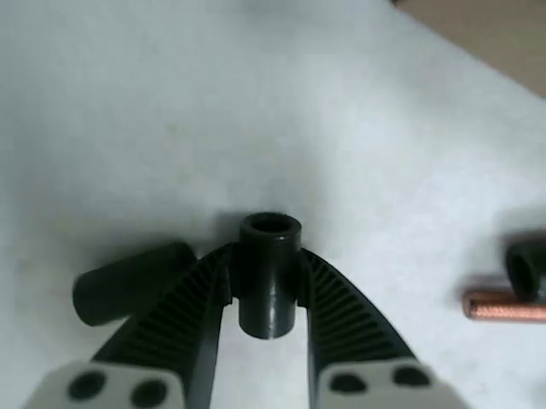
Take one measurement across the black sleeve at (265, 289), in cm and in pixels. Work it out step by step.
Real size: about 4.0 cm
Endpoints: (263, 339), (269, 212)
Size in the image = sqrt((269 - 263)^2 + (339 - 212)^2) = 127 px
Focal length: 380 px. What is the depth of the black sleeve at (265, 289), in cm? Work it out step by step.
Depth = focal length * real size / size in the image = 380 * 4.0 / 127 = 12.0 cm
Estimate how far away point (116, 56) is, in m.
0.096
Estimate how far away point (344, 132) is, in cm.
10.2
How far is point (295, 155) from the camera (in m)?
0.104
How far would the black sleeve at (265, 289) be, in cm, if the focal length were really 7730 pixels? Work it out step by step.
Depth = focal length * real size / size in the image = 7730 * 4.0 / 127 = 243.5 cm
